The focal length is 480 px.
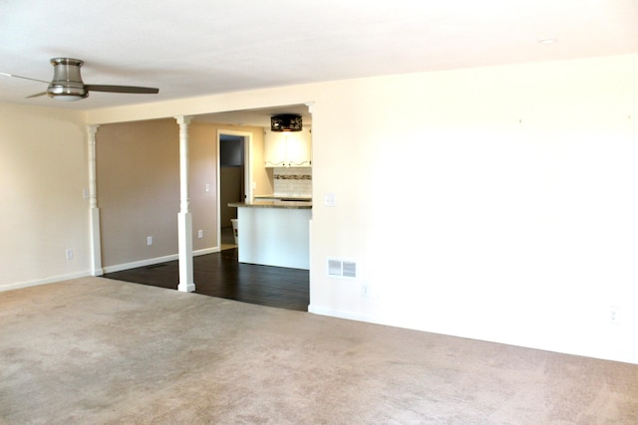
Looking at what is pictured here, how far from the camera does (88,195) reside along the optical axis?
6445mm

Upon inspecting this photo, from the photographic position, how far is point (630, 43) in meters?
3.05

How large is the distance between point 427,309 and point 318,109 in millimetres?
2053

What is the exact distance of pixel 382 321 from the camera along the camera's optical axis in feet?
14.2

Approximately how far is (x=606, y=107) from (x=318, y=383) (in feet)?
9.12

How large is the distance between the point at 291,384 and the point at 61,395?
1.42 m

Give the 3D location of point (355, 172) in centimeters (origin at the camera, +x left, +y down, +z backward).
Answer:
(-33, -36, -439)

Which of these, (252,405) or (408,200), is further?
(408,200)

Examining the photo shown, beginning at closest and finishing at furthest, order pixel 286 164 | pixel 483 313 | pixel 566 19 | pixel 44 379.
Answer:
1. pixel 566 19
2. pixel 44 379
3. pixel 483 313
4. pixel 286 164

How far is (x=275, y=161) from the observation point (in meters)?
8.82

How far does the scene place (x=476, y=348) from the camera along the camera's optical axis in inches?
146

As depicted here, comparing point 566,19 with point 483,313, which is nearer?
point 566,19

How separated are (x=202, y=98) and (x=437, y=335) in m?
3.45

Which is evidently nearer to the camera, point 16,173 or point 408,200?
point 408,200

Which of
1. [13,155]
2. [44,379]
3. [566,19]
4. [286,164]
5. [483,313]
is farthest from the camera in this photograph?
[286,164]

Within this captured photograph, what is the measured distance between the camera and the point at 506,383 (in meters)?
3.11

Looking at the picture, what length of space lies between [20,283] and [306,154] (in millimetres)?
4697

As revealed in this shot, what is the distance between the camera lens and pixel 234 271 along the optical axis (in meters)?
6.68

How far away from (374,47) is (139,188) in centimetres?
494

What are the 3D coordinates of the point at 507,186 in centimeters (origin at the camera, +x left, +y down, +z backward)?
(-148, -20, -377)

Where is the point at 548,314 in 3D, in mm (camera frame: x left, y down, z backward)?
(-1756, 777, -3684)

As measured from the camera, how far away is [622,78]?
133 inches

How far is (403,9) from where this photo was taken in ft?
7.98
